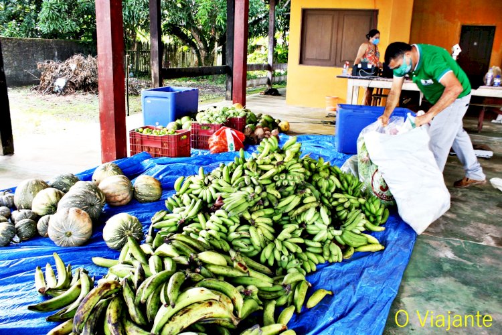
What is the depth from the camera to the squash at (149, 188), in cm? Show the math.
Edge pixels: (133, 188), (162, 188)
Real span parallel to the image plane ≈ 29.7 cm
Span in pixels = 162 - 133 = 29 px
Focal length ≈ 400 px
Depth = focal length * real span / span in pixels = 400 * 29.7 / 29 = 409.7 cm
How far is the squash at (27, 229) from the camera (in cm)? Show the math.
Edge pixels: (15, 227), (36, 227)
Real span parallel to the image plane ≈ 17.7 cm
Span in pixels = 36 - 15 = 21 px
Depth = focal length * real span / span in pixels = 400 * 17.7 / 21 = 337.1 cm
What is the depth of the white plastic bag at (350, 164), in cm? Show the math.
Edge pixels: (356, 154), (356, 177)
Real span parallel to the image plane ≈ 26.4 cm
Span in pixels = 177 - 154 = 23 px
Depth = focal length * real span / span in pixels = 400 * 26.4 / 23 = 459.1 cm
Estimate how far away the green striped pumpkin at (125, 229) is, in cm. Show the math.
Edge pixels: (102, 231), (142, 231)
Real span parallel to the image plane ≈ 32.5 cm
Span in pixels = 142 - 102 = 40 px
Depth = focal length * real span / span in pixels = 400 * 32.5 / 40 = 325.0 cm
